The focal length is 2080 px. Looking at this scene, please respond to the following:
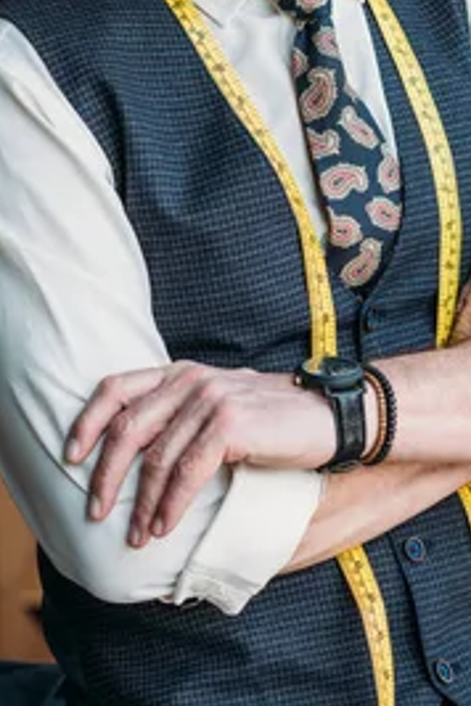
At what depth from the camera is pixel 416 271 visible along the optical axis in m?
1.74

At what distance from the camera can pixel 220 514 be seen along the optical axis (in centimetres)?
154

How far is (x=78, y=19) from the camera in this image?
166 centimetres

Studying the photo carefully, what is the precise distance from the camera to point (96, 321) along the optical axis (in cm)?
156

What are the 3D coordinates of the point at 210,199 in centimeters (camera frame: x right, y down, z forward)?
(-2, -12, 164)

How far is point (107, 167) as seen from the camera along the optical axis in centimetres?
161

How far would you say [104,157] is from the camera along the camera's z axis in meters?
1.61

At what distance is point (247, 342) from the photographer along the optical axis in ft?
5.39

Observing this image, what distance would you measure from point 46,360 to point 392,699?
379 millimetres

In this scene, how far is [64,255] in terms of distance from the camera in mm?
1567

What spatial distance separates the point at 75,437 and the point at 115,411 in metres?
0.04

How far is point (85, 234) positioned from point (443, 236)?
13.4 inches

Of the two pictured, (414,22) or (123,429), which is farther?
(414,22)

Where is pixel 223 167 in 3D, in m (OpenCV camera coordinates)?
(-0.01, -0.15, 1.65)

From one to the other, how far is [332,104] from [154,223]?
196 millimetres

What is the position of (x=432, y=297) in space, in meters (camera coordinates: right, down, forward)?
(0.17, -0.05, 1.76)

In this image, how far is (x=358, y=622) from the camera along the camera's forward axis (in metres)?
1.63

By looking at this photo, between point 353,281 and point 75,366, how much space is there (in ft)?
0.88

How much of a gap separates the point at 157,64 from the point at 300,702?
20.3 inches
